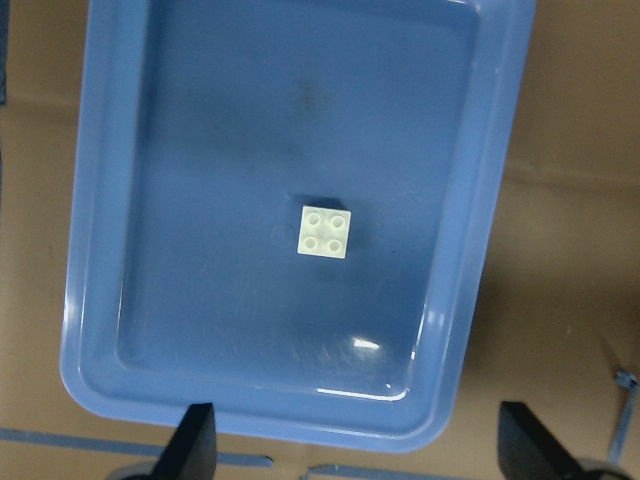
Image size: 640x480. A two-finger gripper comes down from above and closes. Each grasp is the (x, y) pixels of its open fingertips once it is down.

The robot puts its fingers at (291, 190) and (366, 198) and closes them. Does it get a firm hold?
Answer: No

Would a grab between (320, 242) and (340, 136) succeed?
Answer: No

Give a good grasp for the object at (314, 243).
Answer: [[286, 225], [360, 236]]

